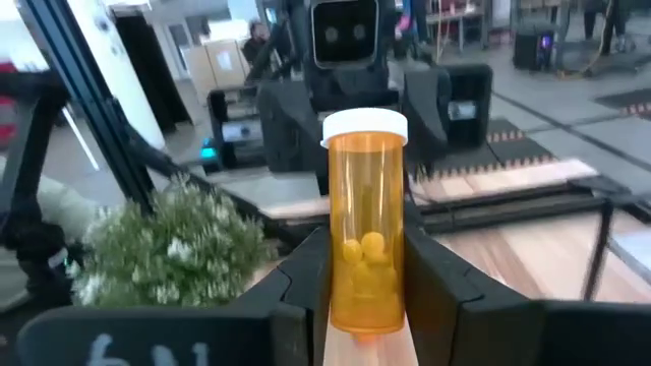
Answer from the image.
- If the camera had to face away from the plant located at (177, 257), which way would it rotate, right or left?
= right
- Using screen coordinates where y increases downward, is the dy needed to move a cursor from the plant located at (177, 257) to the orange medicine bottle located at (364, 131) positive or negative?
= negative
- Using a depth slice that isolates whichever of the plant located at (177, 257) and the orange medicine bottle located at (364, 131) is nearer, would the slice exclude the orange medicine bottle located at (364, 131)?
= no
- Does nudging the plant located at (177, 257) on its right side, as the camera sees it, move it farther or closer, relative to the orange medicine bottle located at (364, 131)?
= farther
